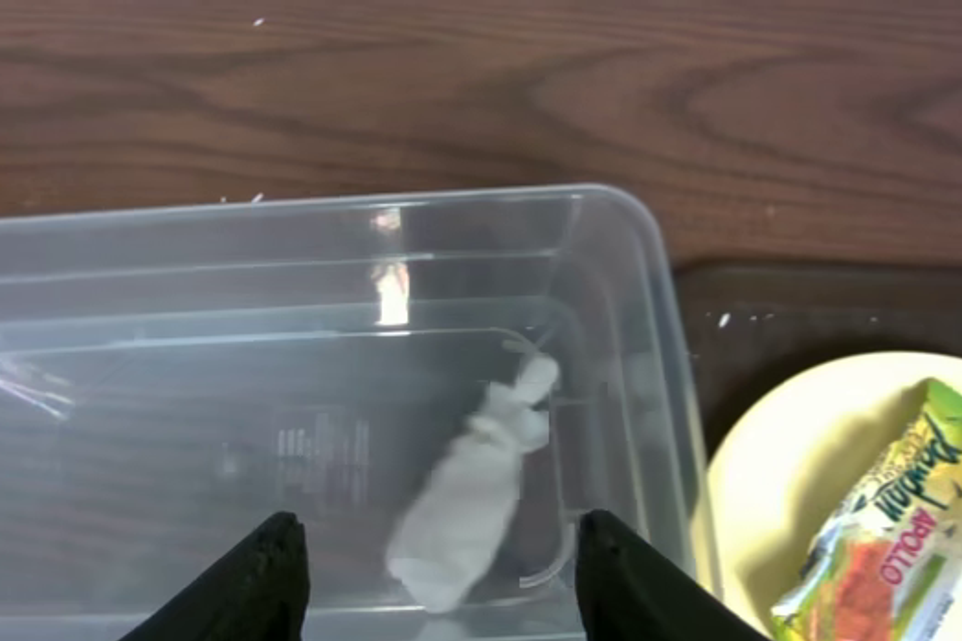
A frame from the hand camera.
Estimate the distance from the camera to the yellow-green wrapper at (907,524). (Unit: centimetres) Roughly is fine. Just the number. 23
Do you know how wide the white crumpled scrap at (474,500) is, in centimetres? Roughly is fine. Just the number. 3
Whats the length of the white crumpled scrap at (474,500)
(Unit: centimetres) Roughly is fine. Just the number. 11
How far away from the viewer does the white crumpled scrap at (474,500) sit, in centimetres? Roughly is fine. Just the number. 24
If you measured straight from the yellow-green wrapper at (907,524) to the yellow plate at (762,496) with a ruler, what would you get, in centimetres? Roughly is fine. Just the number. 5
